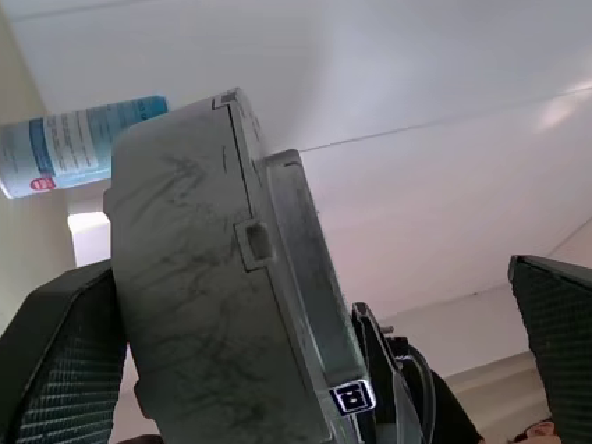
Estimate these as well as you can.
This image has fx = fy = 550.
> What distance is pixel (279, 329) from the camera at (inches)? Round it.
3
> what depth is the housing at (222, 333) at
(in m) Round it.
0.09
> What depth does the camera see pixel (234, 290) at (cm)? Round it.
9
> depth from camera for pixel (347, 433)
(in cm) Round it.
10
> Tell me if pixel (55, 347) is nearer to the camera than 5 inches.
Yes
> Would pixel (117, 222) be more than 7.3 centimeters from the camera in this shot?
Yes
